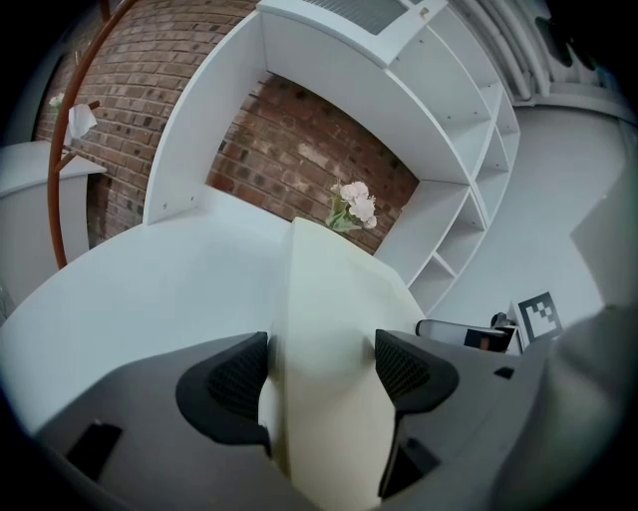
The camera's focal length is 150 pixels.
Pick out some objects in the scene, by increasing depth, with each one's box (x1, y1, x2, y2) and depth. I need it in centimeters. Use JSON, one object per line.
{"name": "pink flower bouquet", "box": [325, 182, 377, 232], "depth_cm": 36.9}
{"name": "white shelf unit", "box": [410, 256, 457, 316], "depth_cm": 58.3}

